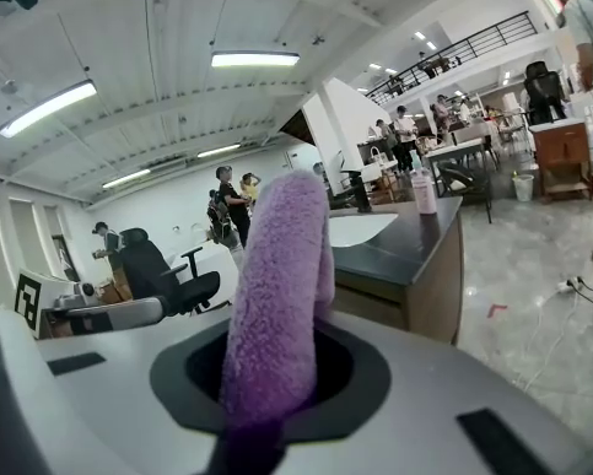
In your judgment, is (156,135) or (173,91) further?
(156,135)

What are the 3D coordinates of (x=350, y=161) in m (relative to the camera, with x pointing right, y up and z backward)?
(1.074, 1.449, -3.373)

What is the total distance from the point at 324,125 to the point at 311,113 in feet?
1.46

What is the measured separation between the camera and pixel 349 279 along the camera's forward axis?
0.45 m

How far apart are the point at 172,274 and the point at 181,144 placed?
3726 mm

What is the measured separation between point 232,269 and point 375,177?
2318 millimetres

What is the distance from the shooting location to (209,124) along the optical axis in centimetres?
336.2

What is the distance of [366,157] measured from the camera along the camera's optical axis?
342.9 cm

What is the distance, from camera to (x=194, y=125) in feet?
10.24

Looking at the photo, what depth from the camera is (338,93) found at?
3.31 m

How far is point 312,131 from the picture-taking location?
13.082 feet

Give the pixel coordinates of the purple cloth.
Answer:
[278, 292]

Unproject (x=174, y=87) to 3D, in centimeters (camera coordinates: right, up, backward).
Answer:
(-168.7, 209.4, -177.2)

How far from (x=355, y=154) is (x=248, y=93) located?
7.522ft

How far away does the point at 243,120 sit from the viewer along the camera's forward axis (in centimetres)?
390.1

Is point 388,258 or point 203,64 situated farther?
point 203,64

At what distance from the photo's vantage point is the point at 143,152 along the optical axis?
3093 mm

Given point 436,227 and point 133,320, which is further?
point 436,227
